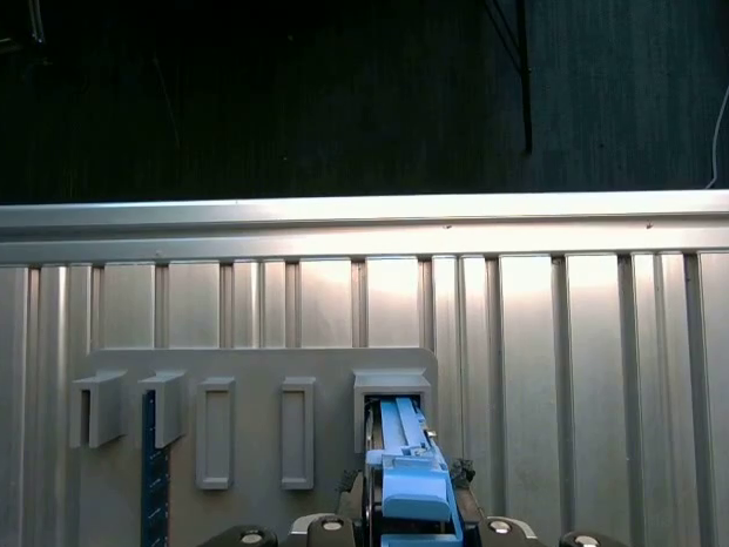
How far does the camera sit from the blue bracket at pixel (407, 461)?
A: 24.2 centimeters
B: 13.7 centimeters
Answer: B
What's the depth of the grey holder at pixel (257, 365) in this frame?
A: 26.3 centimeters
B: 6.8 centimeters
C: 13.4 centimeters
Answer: A
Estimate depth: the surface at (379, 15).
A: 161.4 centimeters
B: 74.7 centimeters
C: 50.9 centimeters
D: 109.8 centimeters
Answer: D
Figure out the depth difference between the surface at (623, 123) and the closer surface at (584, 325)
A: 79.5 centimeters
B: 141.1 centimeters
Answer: A
